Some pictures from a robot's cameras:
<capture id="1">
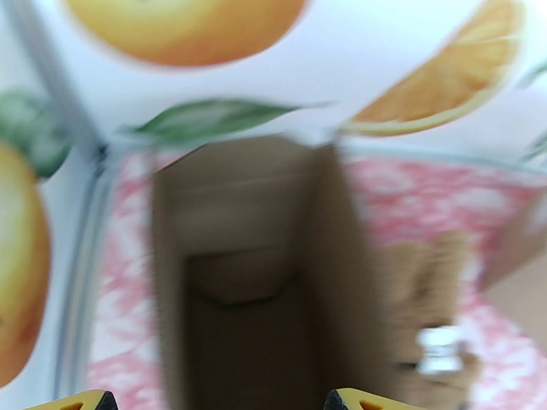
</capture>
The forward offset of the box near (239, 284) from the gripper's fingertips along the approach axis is 29.0 cm.
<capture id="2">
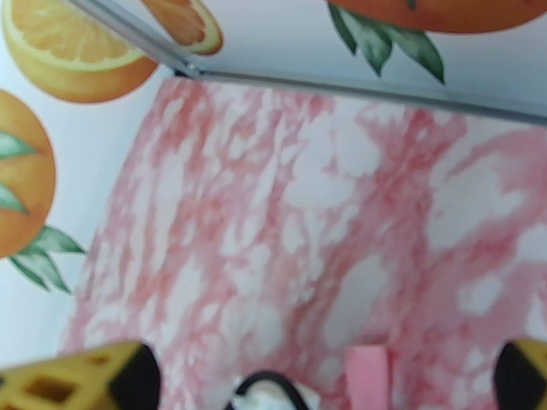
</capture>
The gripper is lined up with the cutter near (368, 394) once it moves 3.0 cm to the right and 23.1 cm down.
